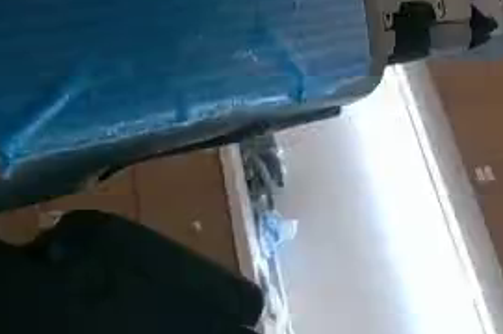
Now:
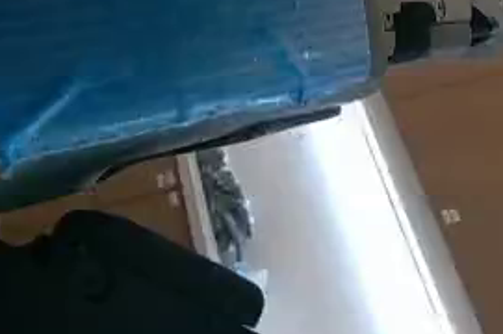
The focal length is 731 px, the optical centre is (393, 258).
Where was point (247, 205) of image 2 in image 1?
[280, 153]
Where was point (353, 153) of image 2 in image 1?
[388, 111]
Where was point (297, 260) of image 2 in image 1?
[328, 212]
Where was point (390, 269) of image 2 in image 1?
[421, 226]
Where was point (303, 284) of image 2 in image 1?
[333, 237]
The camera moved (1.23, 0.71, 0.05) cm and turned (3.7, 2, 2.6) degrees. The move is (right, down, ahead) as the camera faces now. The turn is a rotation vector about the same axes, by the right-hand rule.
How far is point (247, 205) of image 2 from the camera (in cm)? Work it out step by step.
Same point in image 1: (280, 153)
Lens distortion: small
With the camera's turn undone = (280, 153) rotated by (-3.7, -2, -2.6) degrees = (251, 206)
Disparity in x = 251 − 247 = 4 px, too small to triangulate
Depth by eye ≈ 244.8 cm
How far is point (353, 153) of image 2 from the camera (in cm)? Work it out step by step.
Same point in image 1: (388, 111)
Lens distortion: small
With the camera's turn undone = (388, 111) rotated by (-3.7, -2, -2.6) degrees = (357, 160)
Disparity in y = 160 − 153 = 7 px, too small to triangulate
Depth by eye ≈ 249.5 cm
